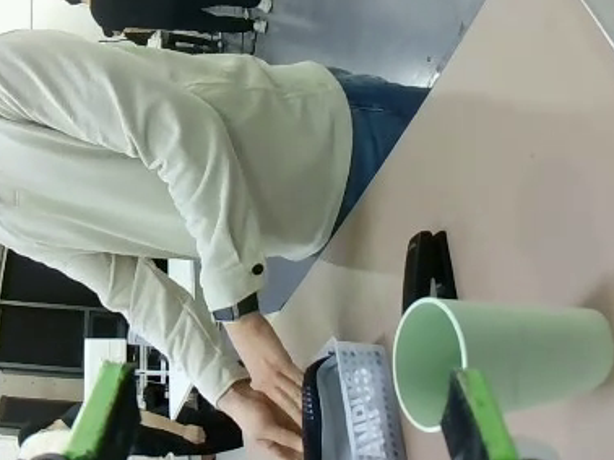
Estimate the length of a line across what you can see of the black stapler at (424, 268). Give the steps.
Physical size ≈ 5.1 cm
Opposite edges: (404, 272), (451, 264)
Size in the image = sqrt((451 - 404)^2 + (272 - 264)^2) = 48 px
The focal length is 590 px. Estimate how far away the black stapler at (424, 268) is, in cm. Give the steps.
Depth = focal length * physical size / size in the image = 590 * 5.1 / 48 = 62.7 cm
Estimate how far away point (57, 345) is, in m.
5.474
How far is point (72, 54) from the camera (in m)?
0.755
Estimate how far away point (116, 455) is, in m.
0.117
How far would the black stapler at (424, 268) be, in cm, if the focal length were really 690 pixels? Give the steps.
Depth = focal length * physical size / size in the image = 690 * 5.1 / 48 = 73.3 cm
